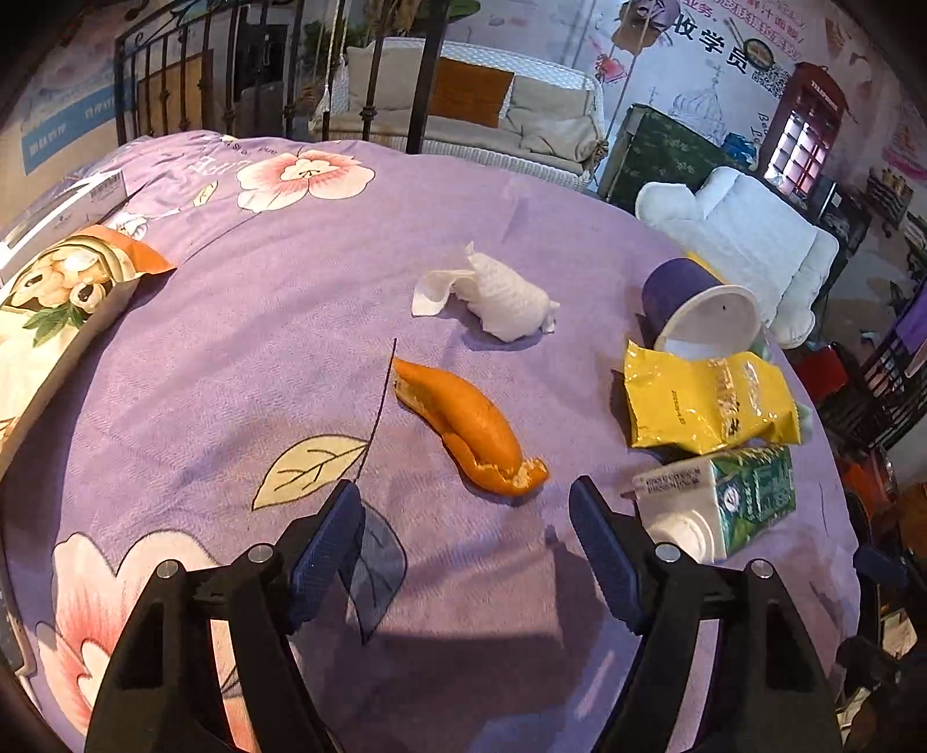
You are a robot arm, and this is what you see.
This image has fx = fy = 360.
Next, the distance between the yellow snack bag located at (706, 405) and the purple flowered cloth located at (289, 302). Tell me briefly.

Just about 26.3 cm.

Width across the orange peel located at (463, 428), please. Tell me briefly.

Around 2.7 cm across.

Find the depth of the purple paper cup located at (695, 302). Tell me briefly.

17.8 cm.

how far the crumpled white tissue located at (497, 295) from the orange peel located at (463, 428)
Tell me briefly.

Somewhere around 7.8 cm.

